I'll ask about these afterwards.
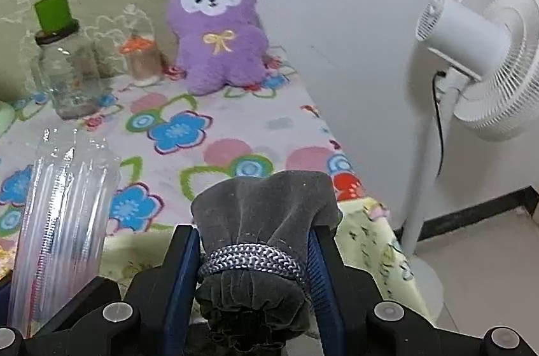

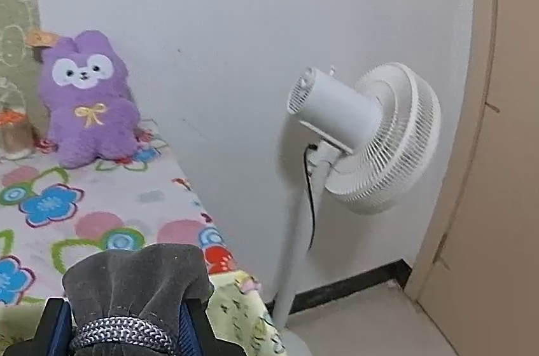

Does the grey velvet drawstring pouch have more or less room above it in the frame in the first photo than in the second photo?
less
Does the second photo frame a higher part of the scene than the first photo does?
yes
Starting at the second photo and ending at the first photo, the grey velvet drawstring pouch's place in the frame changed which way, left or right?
right
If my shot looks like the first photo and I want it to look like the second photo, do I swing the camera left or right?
right
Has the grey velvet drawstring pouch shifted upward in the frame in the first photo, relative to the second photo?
yes
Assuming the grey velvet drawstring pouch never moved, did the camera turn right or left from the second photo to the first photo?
left
